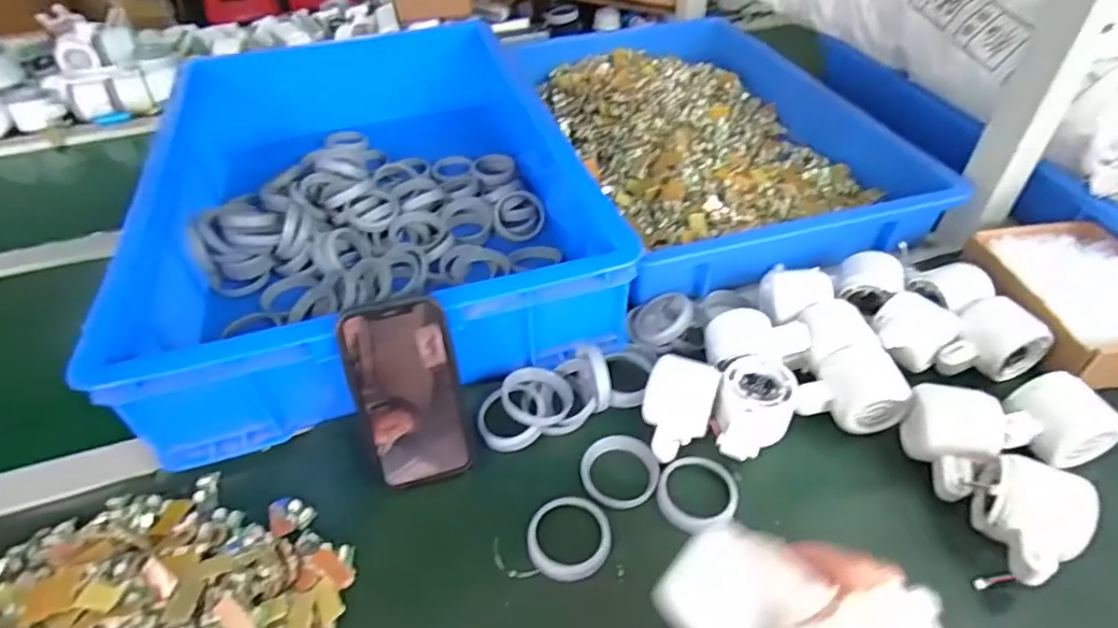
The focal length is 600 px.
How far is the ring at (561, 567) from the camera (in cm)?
43.3
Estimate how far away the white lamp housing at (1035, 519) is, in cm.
40.0
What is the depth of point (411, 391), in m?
0.44
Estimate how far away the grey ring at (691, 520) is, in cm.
45.2
